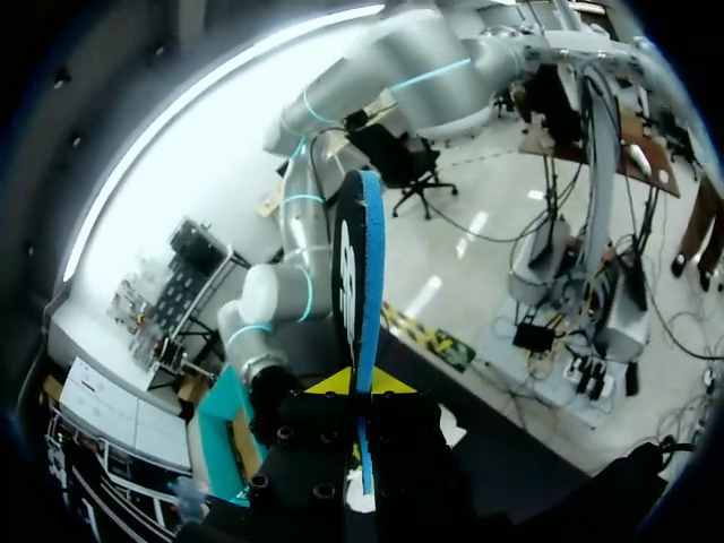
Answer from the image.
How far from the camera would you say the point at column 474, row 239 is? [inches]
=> 62.9
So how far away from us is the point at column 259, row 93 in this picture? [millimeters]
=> 2135
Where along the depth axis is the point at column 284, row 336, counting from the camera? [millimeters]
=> 837
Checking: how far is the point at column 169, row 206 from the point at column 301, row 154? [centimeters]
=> 271.2
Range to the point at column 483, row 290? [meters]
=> 1.324
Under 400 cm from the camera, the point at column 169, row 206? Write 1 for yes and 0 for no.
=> 1
